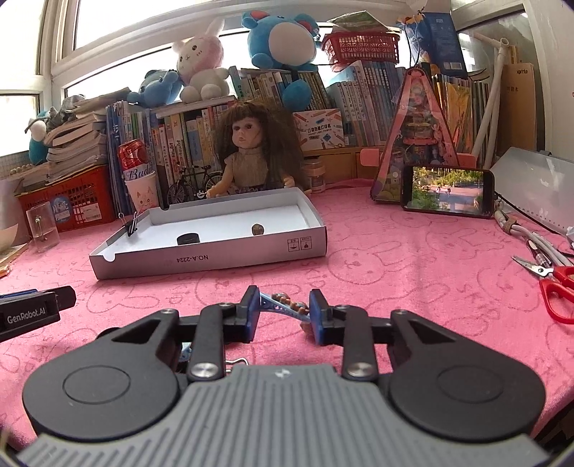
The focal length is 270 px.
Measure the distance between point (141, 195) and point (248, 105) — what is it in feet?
1.022

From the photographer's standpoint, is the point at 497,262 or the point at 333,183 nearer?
the point at 497,262

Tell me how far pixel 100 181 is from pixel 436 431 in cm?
73.9

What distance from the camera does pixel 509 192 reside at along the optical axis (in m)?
0.375

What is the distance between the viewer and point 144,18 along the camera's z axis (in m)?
0.599

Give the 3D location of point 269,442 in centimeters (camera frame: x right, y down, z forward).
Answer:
(-0.3, 3.7, 3.6)

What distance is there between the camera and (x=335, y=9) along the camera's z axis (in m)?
0.632

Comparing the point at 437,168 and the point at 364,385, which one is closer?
the point at 364,385

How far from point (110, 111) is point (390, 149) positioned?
65.3 centimetres

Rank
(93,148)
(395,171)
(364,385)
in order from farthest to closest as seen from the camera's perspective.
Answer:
(93,148) → (395,171) → (364,385)

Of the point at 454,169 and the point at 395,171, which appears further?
the point at 395,171

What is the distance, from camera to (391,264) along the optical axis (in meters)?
0.269

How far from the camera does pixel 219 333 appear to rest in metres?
0.075

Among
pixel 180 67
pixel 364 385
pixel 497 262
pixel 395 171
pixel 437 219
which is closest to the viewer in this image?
pixel 364 385

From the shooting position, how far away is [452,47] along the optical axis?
0.517 m

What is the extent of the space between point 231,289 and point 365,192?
40.3 centimetres

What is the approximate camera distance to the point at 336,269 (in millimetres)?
276

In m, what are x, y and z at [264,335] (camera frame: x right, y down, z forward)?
(-0.015, 0.081, 0.193)

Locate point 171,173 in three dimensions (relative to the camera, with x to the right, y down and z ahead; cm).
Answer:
(-28.6, -14.2, 63.0)

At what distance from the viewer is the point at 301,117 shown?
59.3cm

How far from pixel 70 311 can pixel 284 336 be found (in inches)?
9.70

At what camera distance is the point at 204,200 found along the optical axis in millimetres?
494

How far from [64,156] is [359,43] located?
842 millimetres
